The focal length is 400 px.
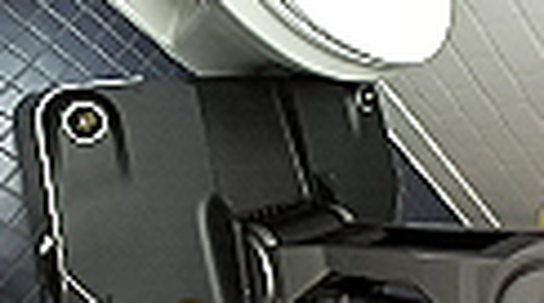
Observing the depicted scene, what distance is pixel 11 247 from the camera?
0.710m

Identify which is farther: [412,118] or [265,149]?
[412,118]

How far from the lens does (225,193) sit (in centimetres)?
65.6

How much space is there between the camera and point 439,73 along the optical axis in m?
1.026

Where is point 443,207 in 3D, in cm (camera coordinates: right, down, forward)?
(61.6, 20.1, 143.5)

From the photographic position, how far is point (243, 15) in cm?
55.7

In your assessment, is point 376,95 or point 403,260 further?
point 376,95

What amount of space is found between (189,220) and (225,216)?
53 millimetres

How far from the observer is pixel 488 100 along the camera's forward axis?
1012 millimetres

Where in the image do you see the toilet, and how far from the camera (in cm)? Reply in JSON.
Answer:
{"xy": [149, 15], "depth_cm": 87.5}

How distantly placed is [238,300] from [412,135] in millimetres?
904

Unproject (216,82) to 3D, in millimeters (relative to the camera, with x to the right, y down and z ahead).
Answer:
(-100, -123, 718)

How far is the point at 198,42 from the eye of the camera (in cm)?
85.8

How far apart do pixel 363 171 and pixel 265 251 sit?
0.332m

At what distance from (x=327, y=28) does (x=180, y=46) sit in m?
0.449

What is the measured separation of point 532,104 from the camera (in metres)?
0.955

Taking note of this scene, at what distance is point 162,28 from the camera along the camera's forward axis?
0.889 metres

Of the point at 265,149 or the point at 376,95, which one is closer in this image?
the point at 265,149
